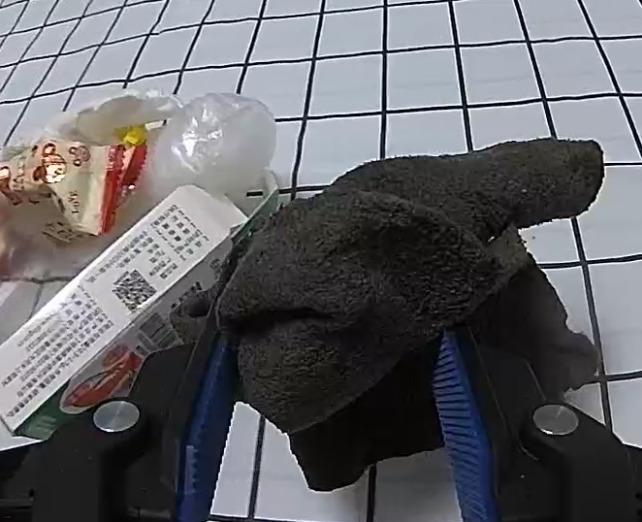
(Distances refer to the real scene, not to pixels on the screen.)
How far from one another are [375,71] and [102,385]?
8.02 inches

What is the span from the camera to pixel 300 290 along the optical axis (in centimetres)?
10.0

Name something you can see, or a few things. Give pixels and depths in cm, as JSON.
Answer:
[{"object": "dark grey cloth", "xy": [400, 264], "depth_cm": 10.3}, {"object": "carton", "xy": [109, 312], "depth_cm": 18.0}]

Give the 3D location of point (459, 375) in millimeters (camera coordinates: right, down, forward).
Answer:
(22, 19, 92)

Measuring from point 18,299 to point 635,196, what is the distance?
24.7 cm

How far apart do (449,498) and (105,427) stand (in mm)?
132

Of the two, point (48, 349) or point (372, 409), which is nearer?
point (372, 409)

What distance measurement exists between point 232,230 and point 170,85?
0.17m

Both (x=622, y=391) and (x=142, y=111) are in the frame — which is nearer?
(x=622, y=391)

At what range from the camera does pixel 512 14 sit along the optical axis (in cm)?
30.3

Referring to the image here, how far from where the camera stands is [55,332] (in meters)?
0.18

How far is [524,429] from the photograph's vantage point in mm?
77

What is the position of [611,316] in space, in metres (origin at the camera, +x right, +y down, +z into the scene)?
(0.103, 0.023, 0.196)

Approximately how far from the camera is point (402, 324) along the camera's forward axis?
4.09 inches

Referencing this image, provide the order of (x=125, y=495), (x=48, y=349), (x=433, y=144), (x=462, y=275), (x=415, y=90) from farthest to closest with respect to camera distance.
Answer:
1. (x=415, y=90)
2. (x=433, y=144)
3. (x=48, y=349)
4. (x=462, y=275)
5. (x=125, y=495)

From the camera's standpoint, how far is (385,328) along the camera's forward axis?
0.10m

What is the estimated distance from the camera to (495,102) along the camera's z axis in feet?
0.88

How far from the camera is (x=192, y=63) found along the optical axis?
0.33 metres
